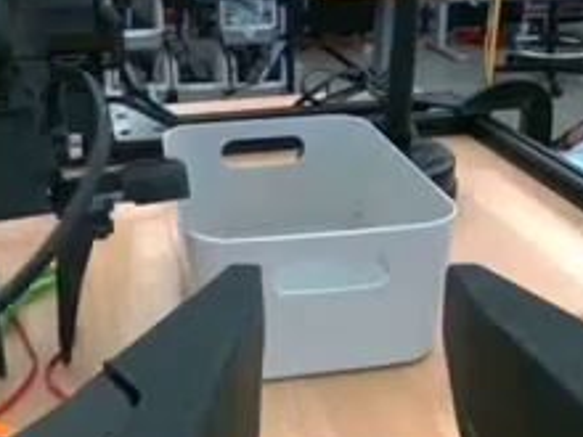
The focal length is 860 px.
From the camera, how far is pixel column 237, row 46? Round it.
242 centimeters.
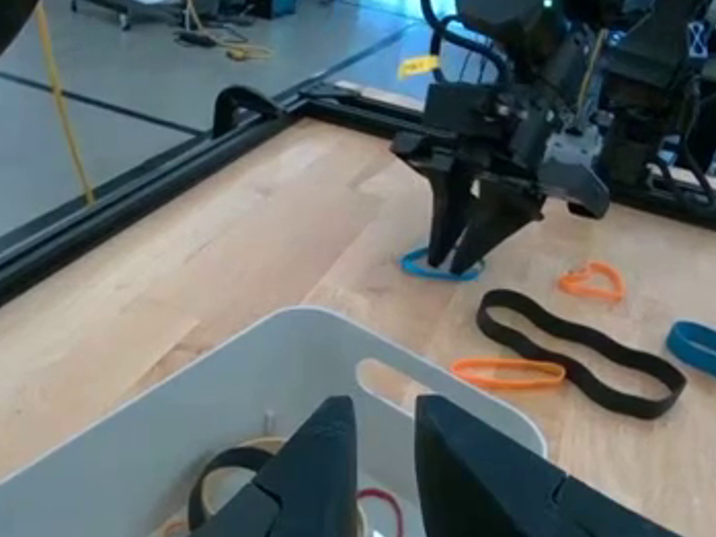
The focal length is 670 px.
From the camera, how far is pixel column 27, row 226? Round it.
203 centimeters.
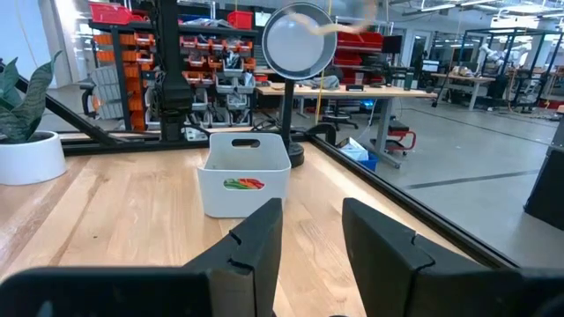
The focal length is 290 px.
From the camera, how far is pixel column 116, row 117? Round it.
262 centimeters.
